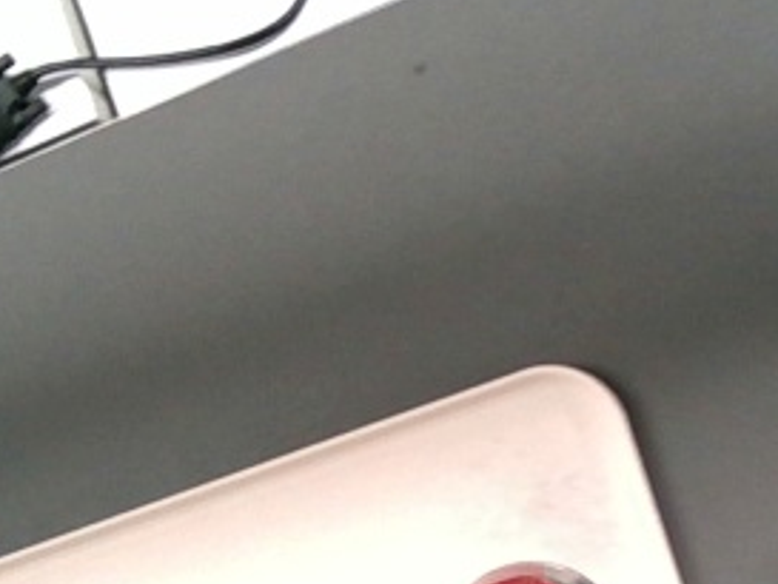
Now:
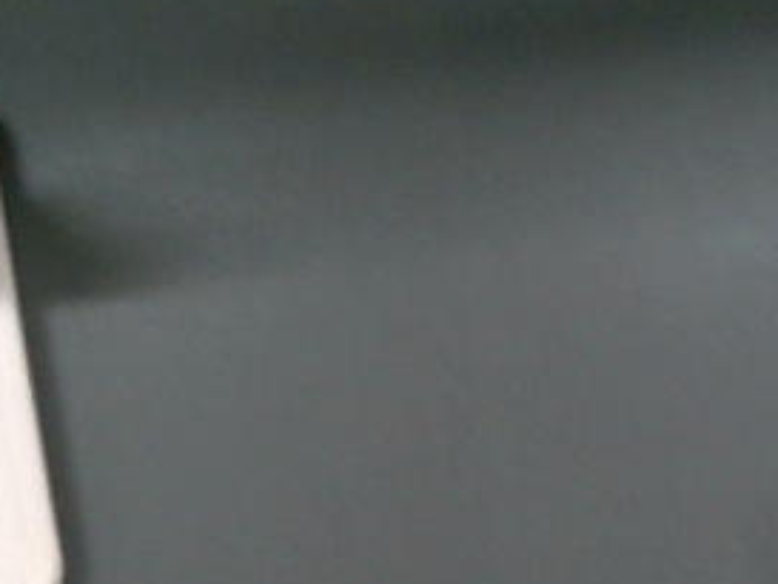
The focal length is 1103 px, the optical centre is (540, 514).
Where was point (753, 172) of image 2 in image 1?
out of view
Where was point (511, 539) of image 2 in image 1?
out of view
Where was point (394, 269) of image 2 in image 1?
out of view
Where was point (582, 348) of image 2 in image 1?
out of view
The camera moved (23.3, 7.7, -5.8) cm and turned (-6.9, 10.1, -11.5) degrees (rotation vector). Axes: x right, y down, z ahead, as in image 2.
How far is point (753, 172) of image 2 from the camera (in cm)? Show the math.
Same point in image 1: out of view, so can't triangulate
Depth by eye ≈ 52.7 cm
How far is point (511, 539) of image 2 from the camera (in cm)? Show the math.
Same point in image 1: out of view, so can't triangulate
Depth by eye ≈ 55.3 cm
